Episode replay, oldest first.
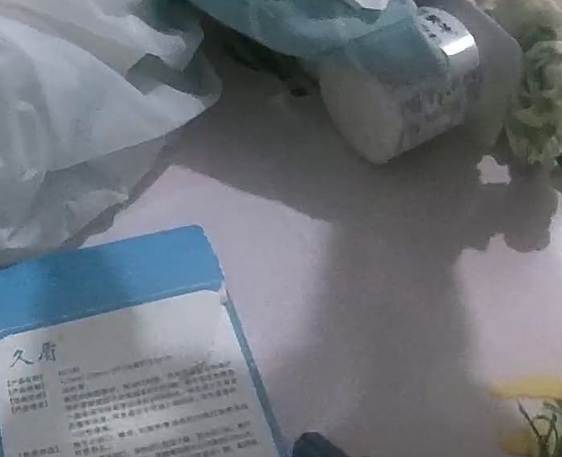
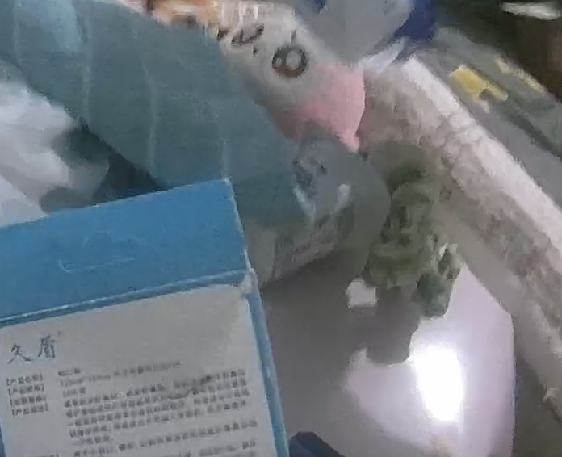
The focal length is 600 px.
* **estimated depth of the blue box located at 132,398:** 116 mm
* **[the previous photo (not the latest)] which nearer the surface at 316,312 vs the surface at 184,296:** the surface at 184,296
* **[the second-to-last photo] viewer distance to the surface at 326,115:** 250 mm
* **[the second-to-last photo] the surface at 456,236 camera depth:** 231 mm
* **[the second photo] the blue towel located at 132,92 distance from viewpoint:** 243 mm
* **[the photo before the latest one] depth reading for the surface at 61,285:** 136 mm
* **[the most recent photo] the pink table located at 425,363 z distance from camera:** 297 mm
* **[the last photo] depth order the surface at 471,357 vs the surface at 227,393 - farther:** the surface at 471,357
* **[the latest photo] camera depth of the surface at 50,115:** 221 mm
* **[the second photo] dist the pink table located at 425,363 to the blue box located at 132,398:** 213 mm
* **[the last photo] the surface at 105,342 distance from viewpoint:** 118 mm
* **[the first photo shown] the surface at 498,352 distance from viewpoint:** 205 mm
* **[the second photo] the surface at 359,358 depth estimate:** 282 mm
